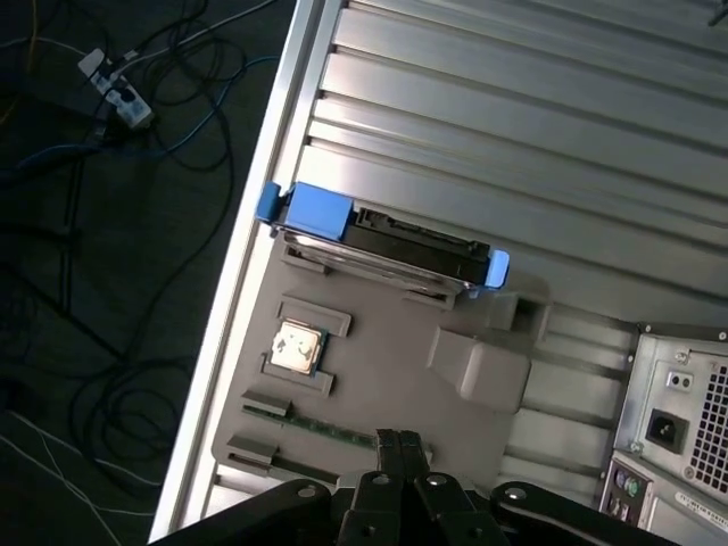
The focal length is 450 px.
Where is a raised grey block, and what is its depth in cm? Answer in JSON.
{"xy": [485, 369], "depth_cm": 21.2}
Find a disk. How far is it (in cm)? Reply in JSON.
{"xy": [399, 245], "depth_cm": 20.5}
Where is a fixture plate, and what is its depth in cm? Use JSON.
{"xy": [375, 307], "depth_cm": 34.9}
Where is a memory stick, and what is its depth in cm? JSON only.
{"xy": [323, 430], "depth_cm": 33.3}
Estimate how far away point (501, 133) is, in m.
0.364
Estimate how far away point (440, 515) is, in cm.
9.2
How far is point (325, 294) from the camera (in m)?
0.349
